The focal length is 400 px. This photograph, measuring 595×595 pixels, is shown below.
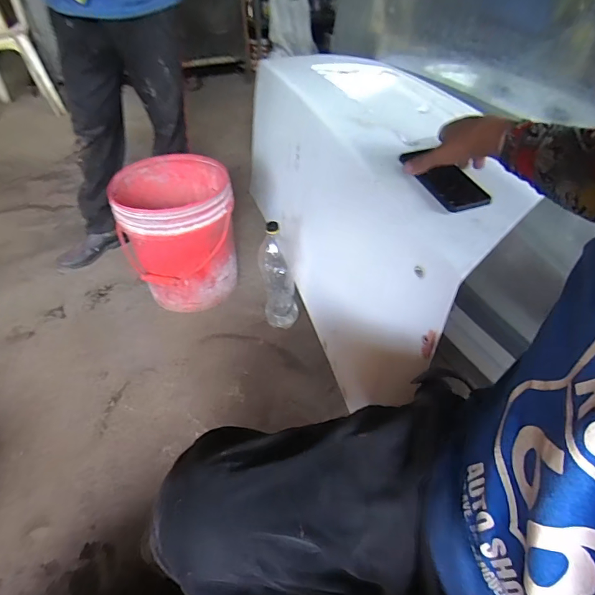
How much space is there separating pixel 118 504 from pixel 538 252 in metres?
1.225

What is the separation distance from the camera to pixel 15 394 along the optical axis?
102.1 centimetres

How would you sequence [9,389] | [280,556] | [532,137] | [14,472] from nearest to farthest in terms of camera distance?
[280,556]
[532,137]
[14,472]
[9,389]

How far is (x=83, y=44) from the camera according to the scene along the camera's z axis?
112.7cm

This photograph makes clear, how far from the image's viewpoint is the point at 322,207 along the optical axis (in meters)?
0.879

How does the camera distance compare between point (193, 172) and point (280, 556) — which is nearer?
point (280, 556)

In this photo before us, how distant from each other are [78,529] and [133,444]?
7.27 inches

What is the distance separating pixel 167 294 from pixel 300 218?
45.5cm

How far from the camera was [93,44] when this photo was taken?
113.0 cm

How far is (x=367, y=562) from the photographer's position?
0.384 metres

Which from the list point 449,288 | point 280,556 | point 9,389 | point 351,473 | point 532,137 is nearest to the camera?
point 280,556

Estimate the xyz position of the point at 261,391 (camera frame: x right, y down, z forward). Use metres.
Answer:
(-0.091, 0.233, 0.998)

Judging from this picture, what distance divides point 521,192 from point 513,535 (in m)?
0.505

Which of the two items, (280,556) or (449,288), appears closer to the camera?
(280,556)

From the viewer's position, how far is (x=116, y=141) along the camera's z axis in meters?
1.298

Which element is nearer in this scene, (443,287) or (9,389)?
(443,287)

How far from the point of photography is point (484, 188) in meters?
0.629

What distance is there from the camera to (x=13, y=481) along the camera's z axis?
0.863m

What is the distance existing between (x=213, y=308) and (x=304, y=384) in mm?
390

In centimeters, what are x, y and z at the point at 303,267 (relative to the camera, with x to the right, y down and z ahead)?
(1.6, -7.9, 105.2)

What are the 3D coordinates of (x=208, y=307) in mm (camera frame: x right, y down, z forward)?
(-270, 31, 1209)

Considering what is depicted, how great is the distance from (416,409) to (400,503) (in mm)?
111

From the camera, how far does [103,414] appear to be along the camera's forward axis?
970 millimetres
